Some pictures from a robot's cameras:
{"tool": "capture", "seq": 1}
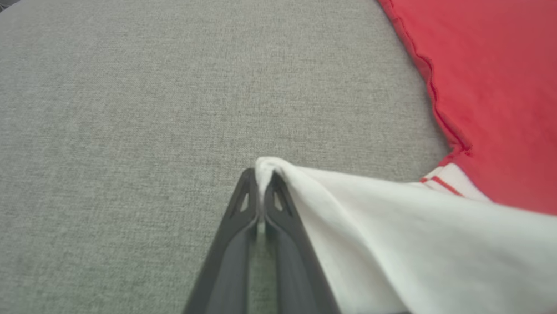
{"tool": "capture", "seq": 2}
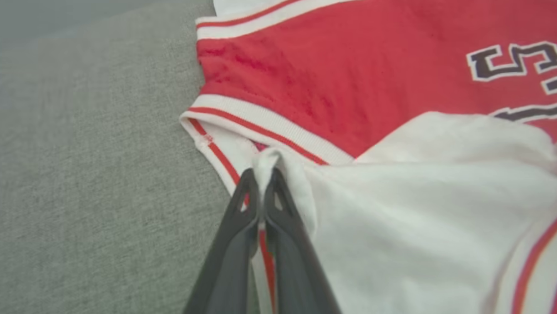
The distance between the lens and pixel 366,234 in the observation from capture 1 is 10 cm.
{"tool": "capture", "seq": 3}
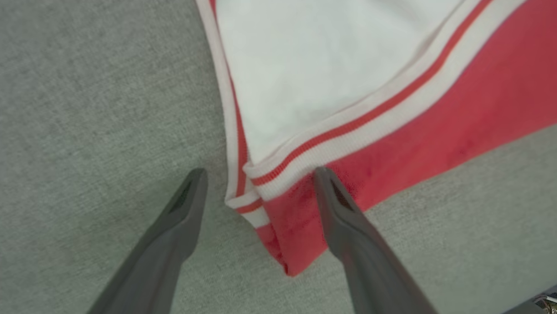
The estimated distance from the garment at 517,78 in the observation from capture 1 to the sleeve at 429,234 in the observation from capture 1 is 15 cm.
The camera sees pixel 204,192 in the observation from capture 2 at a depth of 12 cm.
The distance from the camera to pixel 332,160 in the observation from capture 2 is 13 cm.
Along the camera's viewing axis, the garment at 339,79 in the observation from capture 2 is 15 cm out.
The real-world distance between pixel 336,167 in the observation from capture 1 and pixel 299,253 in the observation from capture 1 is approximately 7 cm.
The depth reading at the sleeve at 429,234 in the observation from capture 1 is 10 cm.
